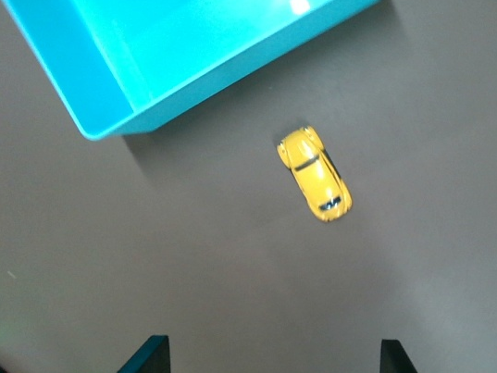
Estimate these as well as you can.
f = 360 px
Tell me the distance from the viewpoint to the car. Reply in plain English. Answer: Close to 38.0 centimeters.
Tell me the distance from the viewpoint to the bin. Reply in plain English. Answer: Close to 36.4 centimeters.
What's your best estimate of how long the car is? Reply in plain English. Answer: It's 10.7 centimeters long.
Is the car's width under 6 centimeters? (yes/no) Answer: Yes
